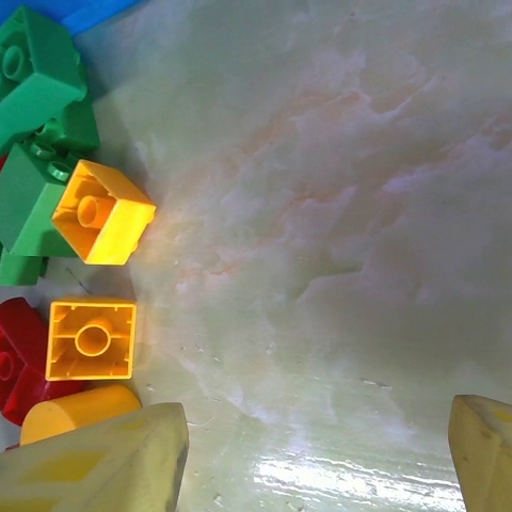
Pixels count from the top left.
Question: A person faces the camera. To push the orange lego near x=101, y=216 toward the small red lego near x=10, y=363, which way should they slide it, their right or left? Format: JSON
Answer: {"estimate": "right"}

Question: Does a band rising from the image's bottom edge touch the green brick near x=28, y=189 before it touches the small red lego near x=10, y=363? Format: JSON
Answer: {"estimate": "no"}

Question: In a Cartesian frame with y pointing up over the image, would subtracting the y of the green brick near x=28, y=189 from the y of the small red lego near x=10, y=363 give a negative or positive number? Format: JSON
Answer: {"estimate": "negative"}

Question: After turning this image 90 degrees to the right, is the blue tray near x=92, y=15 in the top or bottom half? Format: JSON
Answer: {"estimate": "top"}

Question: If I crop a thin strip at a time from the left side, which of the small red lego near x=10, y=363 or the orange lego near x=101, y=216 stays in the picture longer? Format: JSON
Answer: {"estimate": "the orange lego"}

